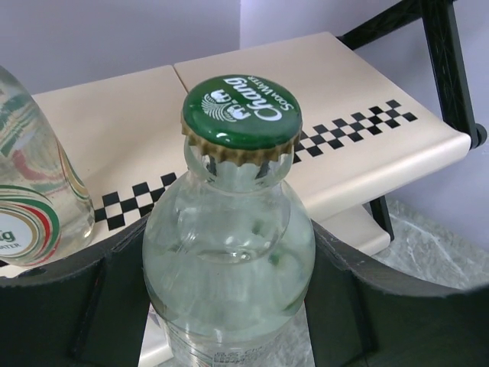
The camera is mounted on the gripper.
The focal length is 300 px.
**For a 2.4 inches opening, is the green cap at pixel 241,118 narrow enough?**
yes

**Estimate the camera's range to the green cap at pixel 241,118.**
~3.0 inches

**Depth to the green bottle at pixel 228,246, please.**
~3.7 inches

